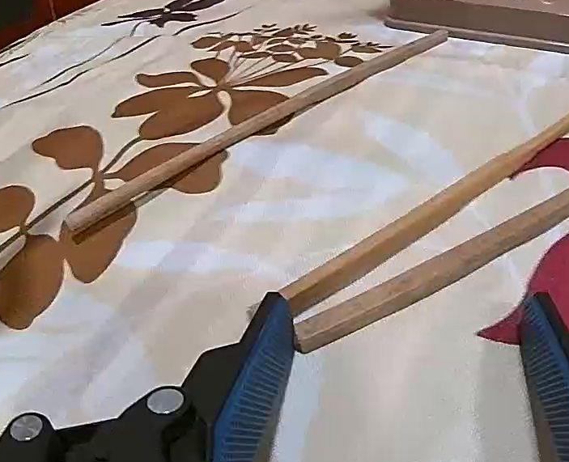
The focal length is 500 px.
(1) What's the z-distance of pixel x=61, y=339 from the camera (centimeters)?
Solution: About 14.5 centimeters.
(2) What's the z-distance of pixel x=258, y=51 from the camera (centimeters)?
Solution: About 30.8 centimeters.
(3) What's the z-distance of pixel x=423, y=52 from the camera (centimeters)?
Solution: About 27.0 centimeters.
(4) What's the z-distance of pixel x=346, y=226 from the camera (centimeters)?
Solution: About 16.3 centimeters.
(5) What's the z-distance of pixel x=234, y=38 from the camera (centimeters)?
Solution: About 33.1 centimeters.
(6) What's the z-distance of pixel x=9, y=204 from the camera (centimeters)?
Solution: About 21.2 centimeters.
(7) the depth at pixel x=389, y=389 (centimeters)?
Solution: About 11.4 centimeters.
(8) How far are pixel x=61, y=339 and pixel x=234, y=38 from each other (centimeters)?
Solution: About 25.2 centimeters.
